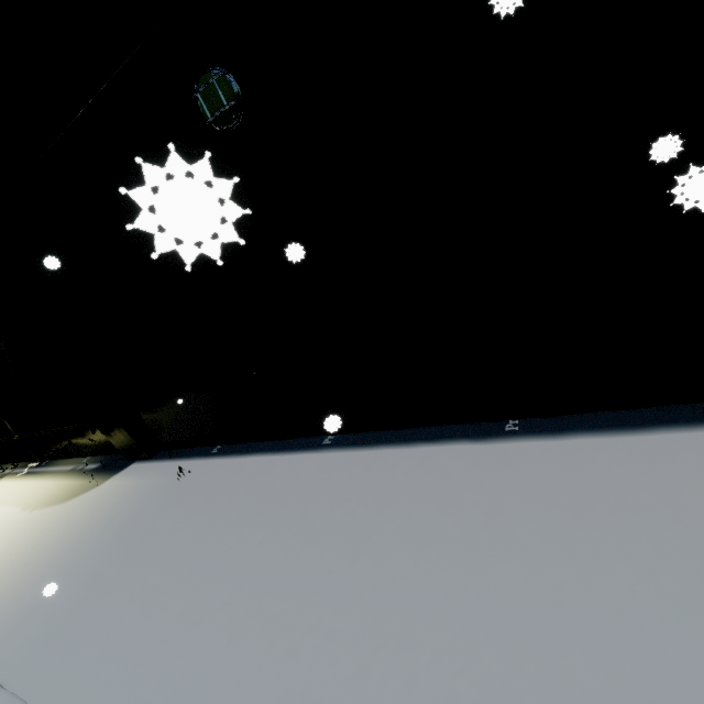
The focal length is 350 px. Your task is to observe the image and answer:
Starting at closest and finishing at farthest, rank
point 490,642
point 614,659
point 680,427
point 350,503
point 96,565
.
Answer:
1. point 614,659
2. point 490,642
3. point 680,427
4. point 350,503
5. point 96,565

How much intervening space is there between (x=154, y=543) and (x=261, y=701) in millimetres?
3022

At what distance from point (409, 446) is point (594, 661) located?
98.6 inches

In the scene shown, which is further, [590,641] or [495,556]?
[495,556]

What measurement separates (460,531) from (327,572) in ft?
4.36

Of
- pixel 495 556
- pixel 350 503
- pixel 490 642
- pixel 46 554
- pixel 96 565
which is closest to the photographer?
pixel 490 642

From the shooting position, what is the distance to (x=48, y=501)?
7777 millimetres

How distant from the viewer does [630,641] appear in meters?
2.12

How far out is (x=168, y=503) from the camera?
5.64 metres

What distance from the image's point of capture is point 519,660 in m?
2.27

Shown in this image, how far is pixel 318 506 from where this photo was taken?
13.7 ft

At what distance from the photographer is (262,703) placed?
267cm

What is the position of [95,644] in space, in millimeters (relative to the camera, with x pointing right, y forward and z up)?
(-2788, 3820, -3170)

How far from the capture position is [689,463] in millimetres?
2848

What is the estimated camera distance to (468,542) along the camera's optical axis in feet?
10.0

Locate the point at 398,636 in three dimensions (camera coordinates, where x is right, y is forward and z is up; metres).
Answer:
(0.35, 2.67, -2.16)

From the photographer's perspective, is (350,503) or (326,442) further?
(326,442)

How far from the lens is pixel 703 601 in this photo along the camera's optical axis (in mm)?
2146

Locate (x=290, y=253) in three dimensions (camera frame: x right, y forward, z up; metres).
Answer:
(-0.56, 3.23, 0.90)

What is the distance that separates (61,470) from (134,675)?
811cm

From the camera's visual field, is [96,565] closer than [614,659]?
No

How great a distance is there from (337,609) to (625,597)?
84.3 inches

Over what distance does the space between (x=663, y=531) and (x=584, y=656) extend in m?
1.06
